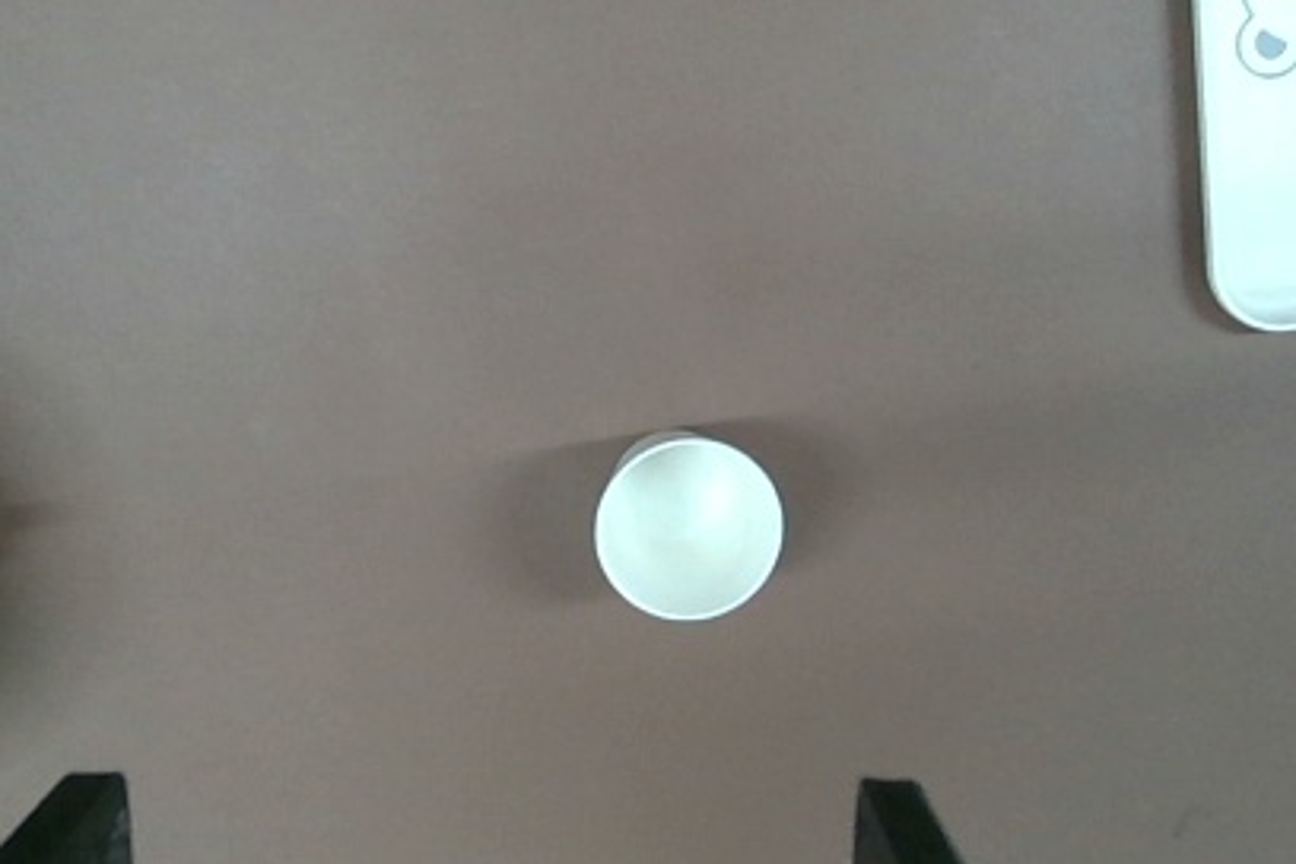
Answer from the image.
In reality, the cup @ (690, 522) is 80 mm wide.
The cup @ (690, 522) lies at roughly 536 mm from the camera.
